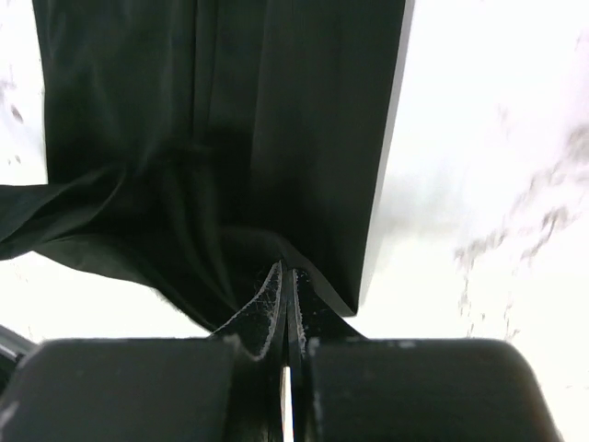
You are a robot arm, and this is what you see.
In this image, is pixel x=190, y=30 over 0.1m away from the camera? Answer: yes
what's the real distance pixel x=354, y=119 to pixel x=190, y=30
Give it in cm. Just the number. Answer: 9.3
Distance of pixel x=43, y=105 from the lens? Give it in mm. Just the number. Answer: 229
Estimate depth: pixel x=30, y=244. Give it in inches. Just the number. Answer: 8.2
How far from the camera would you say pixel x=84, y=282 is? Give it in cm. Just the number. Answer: 27.6
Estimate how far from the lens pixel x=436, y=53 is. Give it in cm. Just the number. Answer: 14.3
